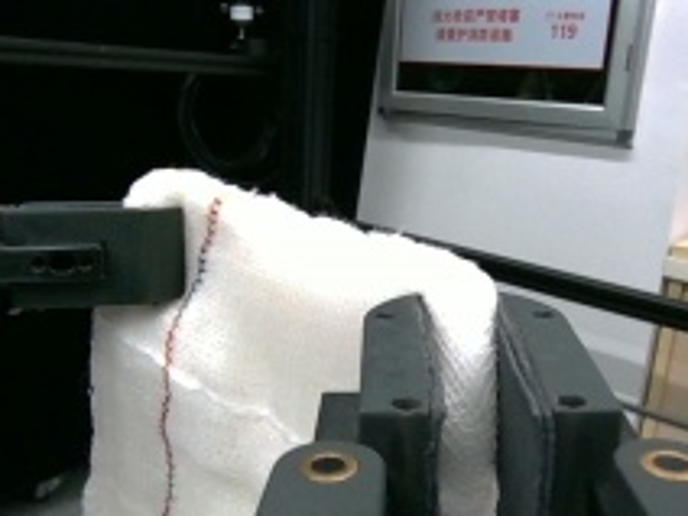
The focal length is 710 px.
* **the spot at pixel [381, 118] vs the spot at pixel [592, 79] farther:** spot at pixel [381, 118]
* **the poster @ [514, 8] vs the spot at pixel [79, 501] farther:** spot at pixel [79, 501]
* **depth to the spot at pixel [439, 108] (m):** 1.6
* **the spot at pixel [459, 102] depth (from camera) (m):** 1.6
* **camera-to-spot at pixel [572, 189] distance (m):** 1.4
